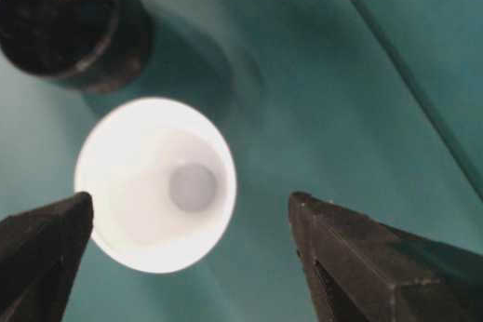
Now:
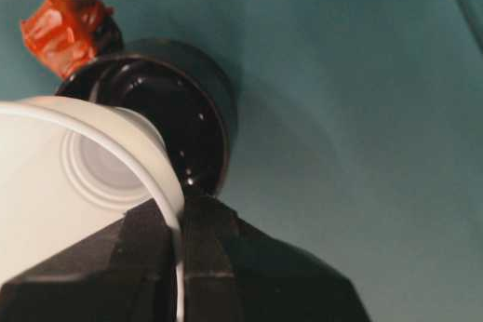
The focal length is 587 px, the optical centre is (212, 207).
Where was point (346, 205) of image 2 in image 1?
[241, 105]
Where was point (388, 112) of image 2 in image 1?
[267, 25]
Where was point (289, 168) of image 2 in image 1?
[194, 78]
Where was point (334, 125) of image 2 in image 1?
[226, 39]
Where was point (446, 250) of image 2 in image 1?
[331, 140]
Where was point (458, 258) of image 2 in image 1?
[343, 147]
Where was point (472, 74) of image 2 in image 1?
out of view
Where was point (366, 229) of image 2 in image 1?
[259, 126]
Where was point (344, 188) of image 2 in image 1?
[238, 91]
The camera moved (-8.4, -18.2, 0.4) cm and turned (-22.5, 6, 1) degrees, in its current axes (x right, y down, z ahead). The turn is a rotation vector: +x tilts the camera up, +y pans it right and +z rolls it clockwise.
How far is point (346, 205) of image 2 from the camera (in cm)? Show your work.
In image 1: (241, 105)
Lens distortion: small
Without the rotation = (241, 105) rotated by (22.5, -6, -1) degrees = (174, -165)
Shift in y = -165 - 205 = -370 px
Pixels from centre = -165 - 207 = -372 px
Depth = (focal length × move down - pixels from centre × move ahead) / shift = (587 × (-18.2) - (-372) × 0.4) / (-370) = (-10683.4 - (-148.8)) / (-370) = -10534.6 / (-370) = 28.5 cm
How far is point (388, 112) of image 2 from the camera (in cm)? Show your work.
In image 1: (267, 25)
Lens distortion: small
Without the rotation = (267, 25) rotated by (22.5, -6, -1) degrees = (204, -280)
Shift in y = -280 - 112 = -392 px
Pixels from centre = -280 - 207 = -487 px
Depth = (focal length × move down - pixels from centre × move ahead) / shift = (587 × (-18.2) - (-487) × 0.4) / (-392) = (-10683.4 - (-194.8)) / (-392) = -10488.6 / (-392) = 26.8 cm
